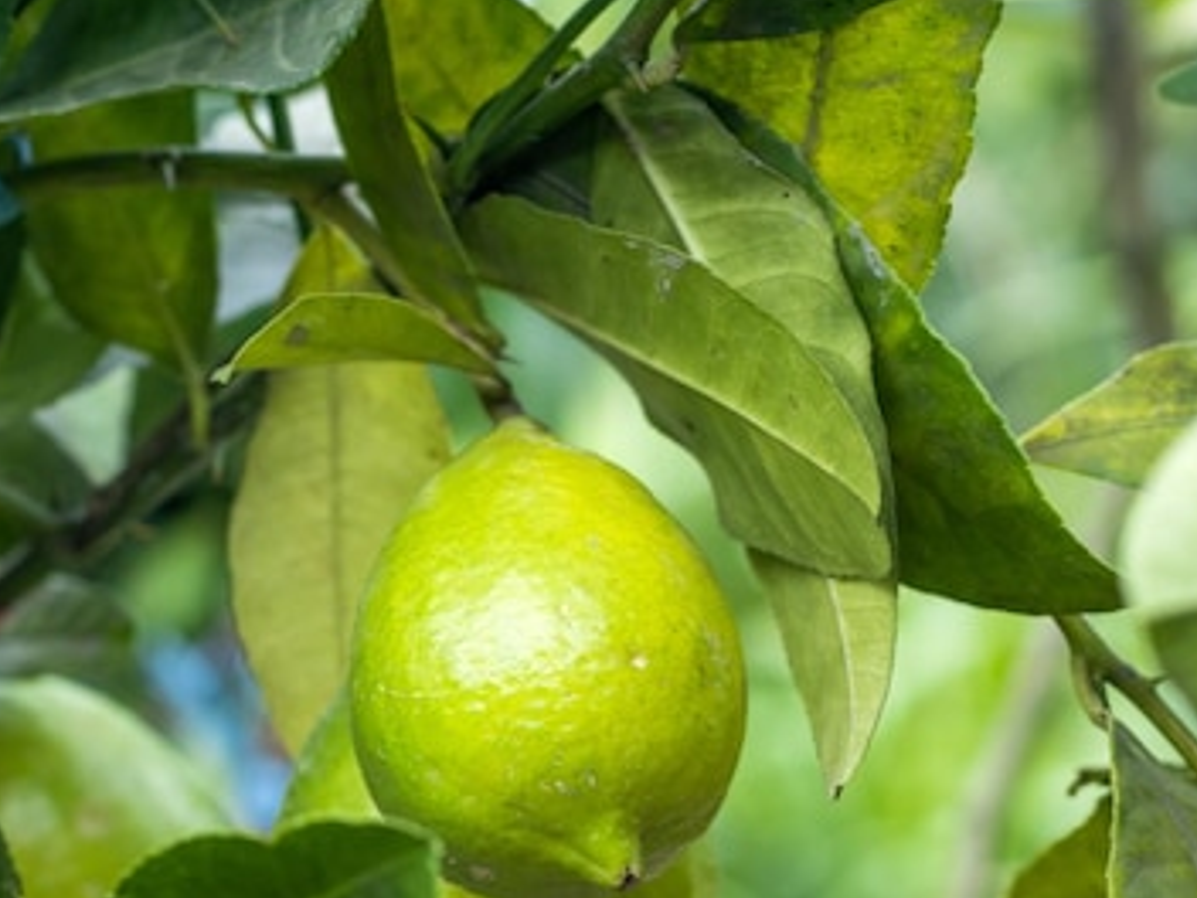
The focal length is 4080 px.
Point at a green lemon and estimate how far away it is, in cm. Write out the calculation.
Position in the image: (545, 671)
Endpoints: (501, 423), (586, 896)
Size in the image = sqrt((586 - 501)^2 + (896 - 423)^2) = 481 px
True size ≈ 7.5 cm
Distance = focal length * true size / size in the image = 4080 * 7.5 / 481 = 63.6 cm
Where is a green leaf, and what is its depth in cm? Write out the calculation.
Position in the image: (324, 511)
Endpoints: (283, 743), (358, 273)
Size in the image = sqrt((358 - 283)^2 + (743 - 273)^2) = 476 px
True size ≈ 9.0 cm
Distance = focal length * true size / size in the image = 4080 * 9.0 / 476 = 77.1 cm
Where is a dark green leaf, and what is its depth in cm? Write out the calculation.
Position in the image: (705, 379)
Endpoints: (487, 198), (889, 549)
Size in the image = sqrt((889 - 487)^2 + (549 - 198)^2) = 534 px
True size ≈ 8.3 cm
Distance = focal length * true size / size in the image = 4080 * 8.3 / 534 = 63.4 cm
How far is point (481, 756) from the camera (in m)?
0.631
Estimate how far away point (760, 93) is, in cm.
67.4
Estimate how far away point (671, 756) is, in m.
0.631
